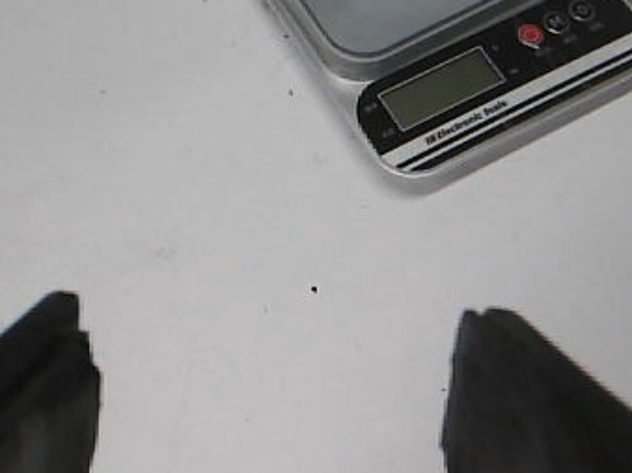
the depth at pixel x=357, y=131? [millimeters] It's 392 mm away.
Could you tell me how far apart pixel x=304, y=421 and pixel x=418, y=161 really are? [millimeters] My estimate is 116 mm.
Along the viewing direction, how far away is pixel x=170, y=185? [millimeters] About 401 mm from the camera.
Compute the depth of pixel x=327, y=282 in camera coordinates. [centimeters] About 38.6 cm.
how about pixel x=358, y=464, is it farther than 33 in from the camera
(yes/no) no
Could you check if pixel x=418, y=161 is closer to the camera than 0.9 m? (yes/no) yes
